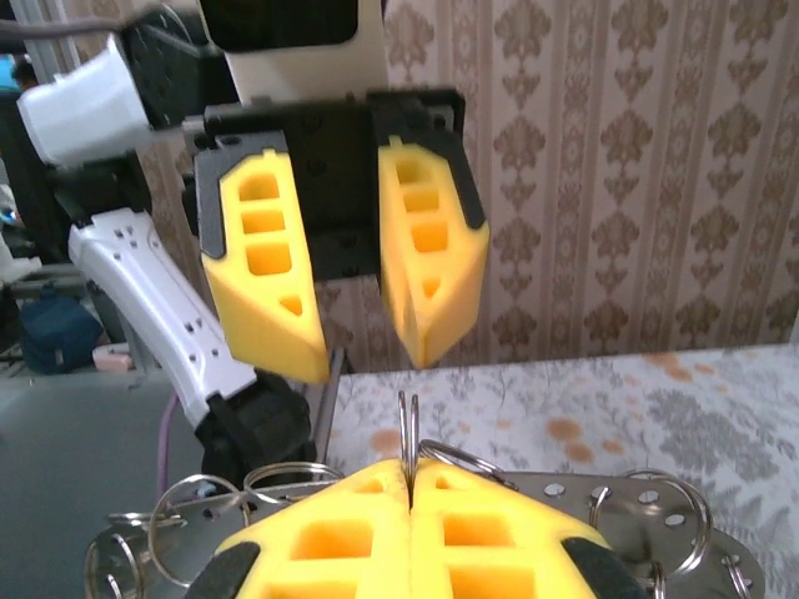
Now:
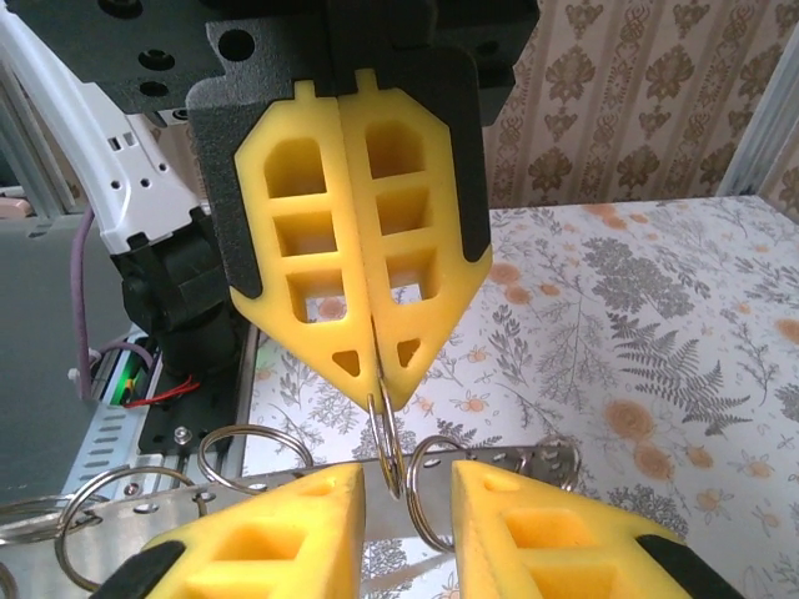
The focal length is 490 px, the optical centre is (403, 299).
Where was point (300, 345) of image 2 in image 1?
moved
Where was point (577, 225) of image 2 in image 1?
[638, 377]
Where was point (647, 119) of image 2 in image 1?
[699, 270]
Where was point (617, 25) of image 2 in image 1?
[655, 192]
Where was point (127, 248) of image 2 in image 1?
[207, 409]
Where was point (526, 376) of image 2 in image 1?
hidden
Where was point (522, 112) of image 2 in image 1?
[572, 270]
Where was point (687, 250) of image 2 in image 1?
[762, 403]
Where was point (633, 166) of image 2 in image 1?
[692, 315]
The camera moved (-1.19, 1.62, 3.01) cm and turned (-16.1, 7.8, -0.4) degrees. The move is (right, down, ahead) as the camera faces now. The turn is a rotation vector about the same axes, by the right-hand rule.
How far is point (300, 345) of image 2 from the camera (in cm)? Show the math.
Same point in image 1: it moved, so can't triangulate
Estimated depth ≈ 9.3 cm
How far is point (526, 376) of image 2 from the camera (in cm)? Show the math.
Same point in image 1: hidden, so can't triangulate
Estimated depth ≈ 45.0 cm
